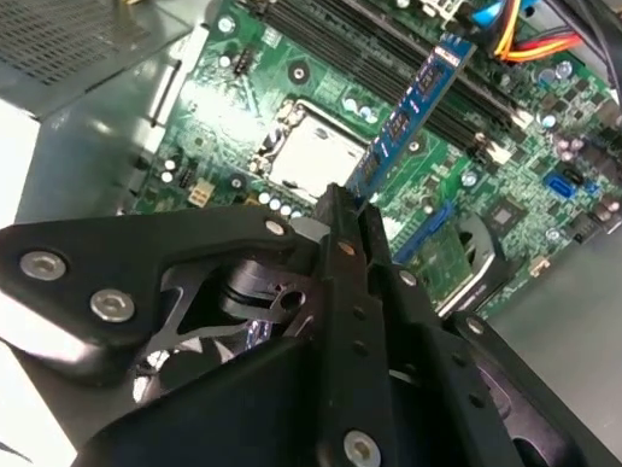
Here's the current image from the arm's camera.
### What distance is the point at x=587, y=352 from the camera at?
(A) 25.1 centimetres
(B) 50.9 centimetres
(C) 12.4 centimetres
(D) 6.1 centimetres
(A)

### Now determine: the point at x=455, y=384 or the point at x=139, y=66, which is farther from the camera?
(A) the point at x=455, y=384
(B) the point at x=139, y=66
(B)

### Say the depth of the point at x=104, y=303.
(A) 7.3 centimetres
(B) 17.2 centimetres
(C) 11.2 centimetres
(A)

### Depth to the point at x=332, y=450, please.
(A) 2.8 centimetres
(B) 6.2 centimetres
(B)

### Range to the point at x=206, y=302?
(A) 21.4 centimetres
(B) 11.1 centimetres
(B)

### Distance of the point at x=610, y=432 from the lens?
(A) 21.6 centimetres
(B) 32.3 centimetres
(A)

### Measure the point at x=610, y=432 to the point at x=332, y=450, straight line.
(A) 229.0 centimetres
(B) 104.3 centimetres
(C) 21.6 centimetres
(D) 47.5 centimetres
(C)

